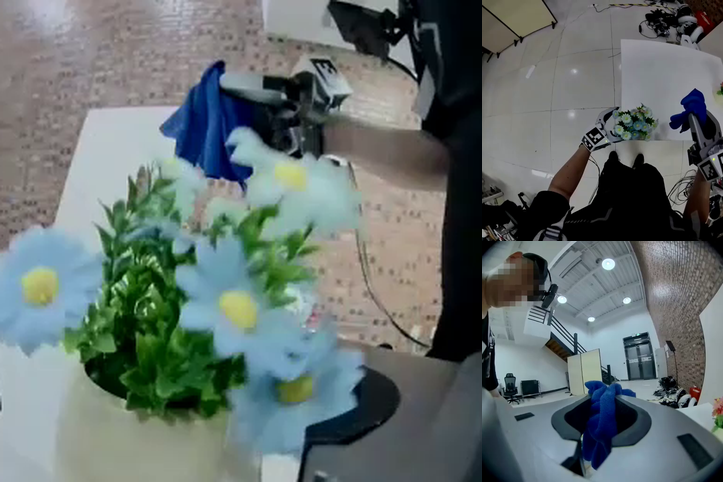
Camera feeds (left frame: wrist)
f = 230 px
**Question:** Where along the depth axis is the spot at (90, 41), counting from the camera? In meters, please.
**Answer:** About 1.433 m.

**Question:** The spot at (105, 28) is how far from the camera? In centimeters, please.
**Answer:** It's roughly 144.3 cm from the lens.

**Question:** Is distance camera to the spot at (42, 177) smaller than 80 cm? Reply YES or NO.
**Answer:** NO

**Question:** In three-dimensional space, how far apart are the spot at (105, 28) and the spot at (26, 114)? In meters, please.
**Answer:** Straight line: 1.166 m.

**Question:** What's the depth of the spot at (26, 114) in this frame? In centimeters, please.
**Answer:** I'd estimate 139.7 cm.

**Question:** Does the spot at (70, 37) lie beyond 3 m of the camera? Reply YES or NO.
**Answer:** NO

